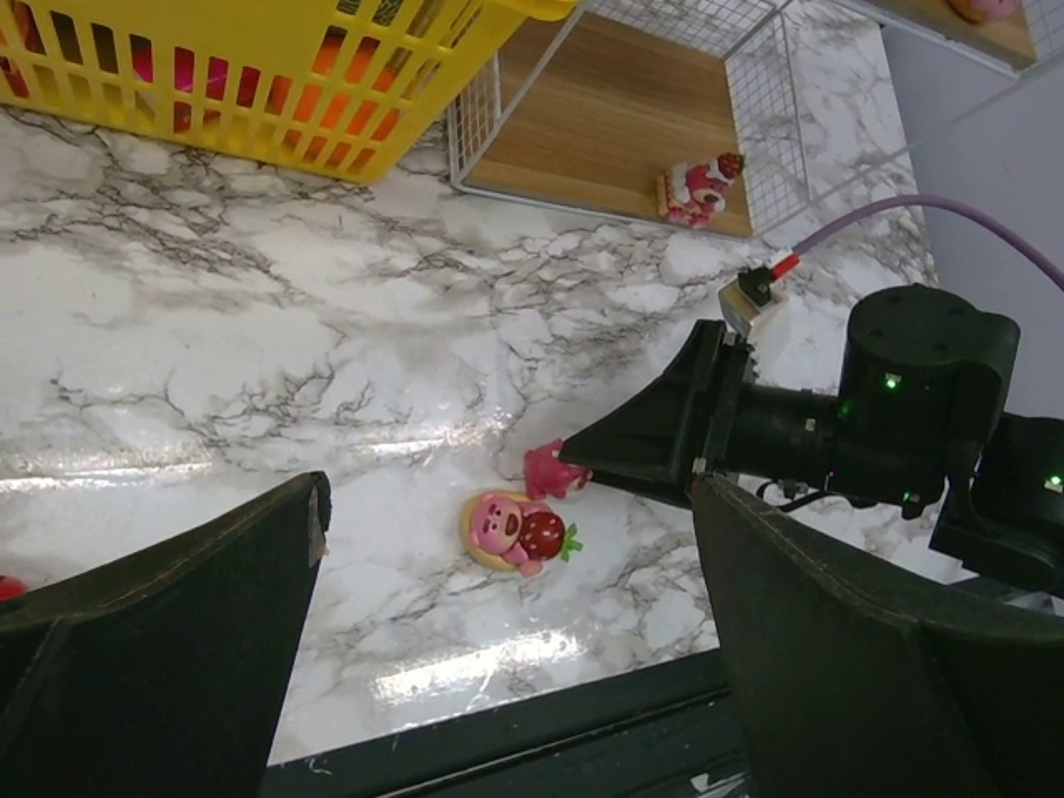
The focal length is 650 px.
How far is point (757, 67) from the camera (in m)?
0.689
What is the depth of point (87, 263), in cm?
36.6
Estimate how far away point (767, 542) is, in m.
0.102
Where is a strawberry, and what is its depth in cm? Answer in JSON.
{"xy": [544, 536], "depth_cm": 40.9}
